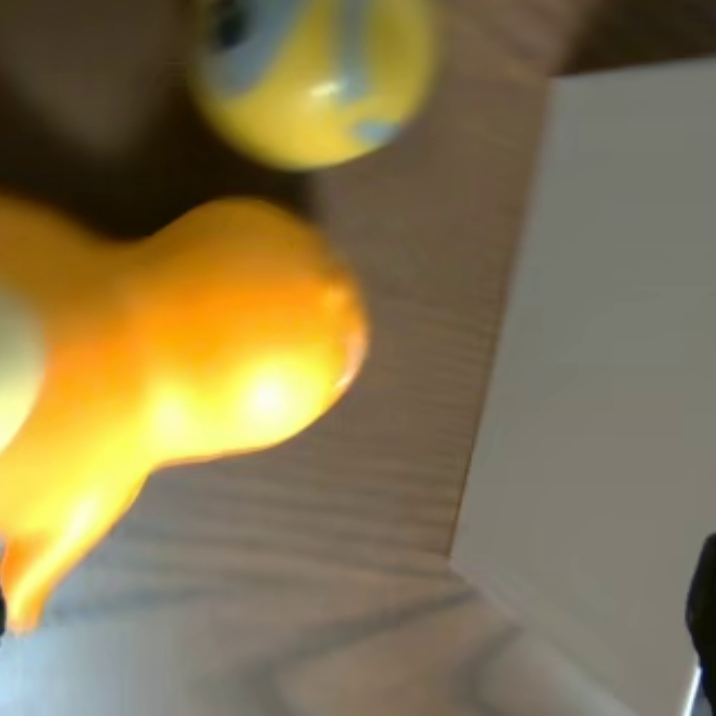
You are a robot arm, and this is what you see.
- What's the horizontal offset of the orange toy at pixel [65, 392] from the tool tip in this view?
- Estimate: 5.2 cm to the left.
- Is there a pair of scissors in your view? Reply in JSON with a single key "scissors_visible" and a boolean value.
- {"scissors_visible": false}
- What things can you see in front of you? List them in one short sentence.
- I can see a glossy orange rounded object, a yellow rounded object with blue-grey markings, and a flat grey panel or sheet on a wood-grain surface.
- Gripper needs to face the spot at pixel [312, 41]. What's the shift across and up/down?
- Go 0.4 cm to the left and 5.7 cm up.
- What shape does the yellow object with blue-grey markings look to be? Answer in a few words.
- Rounded, like a ball
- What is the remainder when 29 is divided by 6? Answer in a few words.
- The remainder is 5
